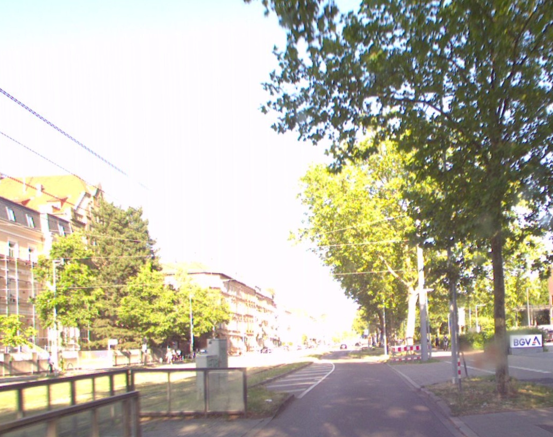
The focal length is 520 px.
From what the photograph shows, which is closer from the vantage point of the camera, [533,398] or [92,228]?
[533,398]

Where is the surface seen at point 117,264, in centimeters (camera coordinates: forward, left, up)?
(6641, 1856, -591)

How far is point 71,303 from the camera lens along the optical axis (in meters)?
42.5

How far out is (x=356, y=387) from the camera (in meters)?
14.6

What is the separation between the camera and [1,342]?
4781 cm

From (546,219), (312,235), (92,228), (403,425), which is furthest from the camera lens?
(92,228)

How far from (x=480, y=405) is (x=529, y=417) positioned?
153cm

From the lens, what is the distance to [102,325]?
6925cm

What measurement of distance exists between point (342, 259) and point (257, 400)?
99.8 feet

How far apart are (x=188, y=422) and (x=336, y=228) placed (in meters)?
29.0

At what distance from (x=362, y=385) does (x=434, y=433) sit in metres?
8.32

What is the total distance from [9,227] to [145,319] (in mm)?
17276

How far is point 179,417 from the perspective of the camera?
9.70 m

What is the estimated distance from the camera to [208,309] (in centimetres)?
8104

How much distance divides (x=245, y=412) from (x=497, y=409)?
15.5ft

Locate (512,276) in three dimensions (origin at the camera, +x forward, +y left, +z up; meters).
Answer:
(39.04, -18.96, -4.39)

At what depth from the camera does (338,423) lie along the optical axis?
8.32 m

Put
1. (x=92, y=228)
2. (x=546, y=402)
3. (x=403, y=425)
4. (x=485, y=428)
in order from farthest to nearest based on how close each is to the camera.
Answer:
(x=92, y=228)
(x=546, y=402)
(x=403, y=425)
(x=485, y=428)

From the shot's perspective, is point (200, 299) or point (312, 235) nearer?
point (312, 235)

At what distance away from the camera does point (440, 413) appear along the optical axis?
903 centimetres

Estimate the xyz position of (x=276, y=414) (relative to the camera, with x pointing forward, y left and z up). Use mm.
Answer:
(9592, -5, -3704)

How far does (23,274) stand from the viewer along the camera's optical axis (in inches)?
2407

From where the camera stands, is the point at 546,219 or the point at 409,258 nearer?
the point at 546,219
